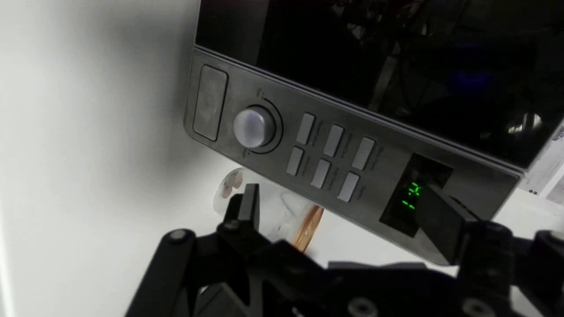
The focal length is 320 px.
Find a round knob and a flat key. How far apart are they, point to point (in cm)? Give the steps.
Round knob: pixel (252, 128), depth ≈ 23.7 cm
Flat key: pixel (210, 102), depth ≈ 26.2 cm
Offset across the image ≈ 4.3 cm
Depth offset = 26.2 − 23.7 = 2.5 cm
Total distance = √(offset across the image² + depth offset²) = √(4.3² + 2.5²) = 5.0 cm
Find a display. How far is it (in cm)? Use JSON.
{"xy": [408, 196], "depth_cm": 20.5}
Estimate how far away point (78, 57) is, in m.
0.194
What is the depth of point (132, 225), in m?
0.304
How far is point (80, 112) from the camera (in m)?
0.210
